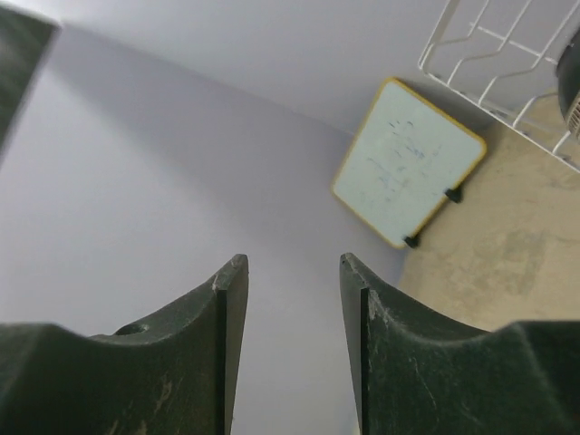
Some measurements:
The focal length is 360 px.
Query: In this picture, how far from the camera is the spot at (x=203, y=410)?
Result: 78 millimetres
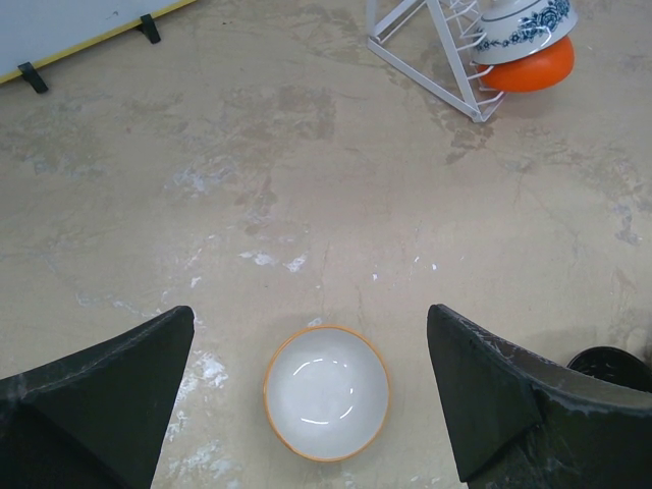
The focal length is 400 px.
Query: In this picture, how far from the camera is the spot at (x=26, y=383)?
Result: 80 millimetres
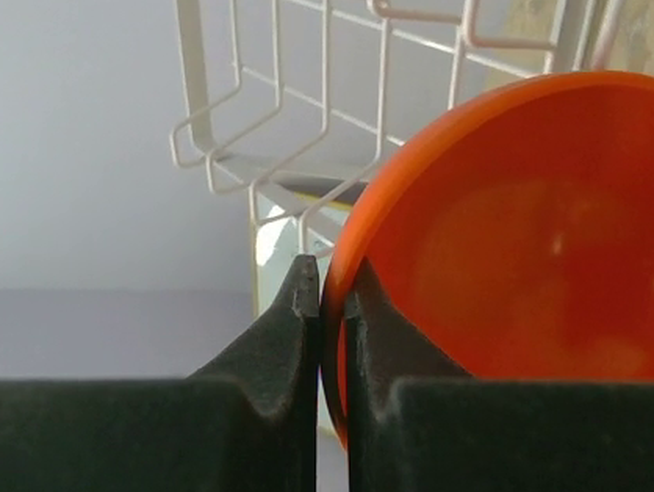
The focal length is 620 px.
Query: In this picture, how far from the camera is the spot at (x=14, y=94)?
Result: 498 millimetres
